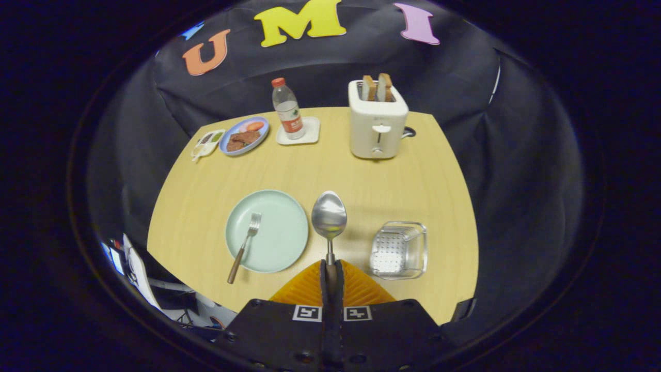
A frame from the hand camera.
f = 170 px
Question: What distance separates the spot at pixel (321, 113) from the camera? In centimetres, please.
Answer: 58.3

Question: how far is the spot at pixel (277, 143) from the spot at pixel (285, 92) in real life
In centimetres, please.
Answer: 20.8

Question: What's the depth to the spot at pixel (289, 239)? In centimetres, please.
Answer: 33.2

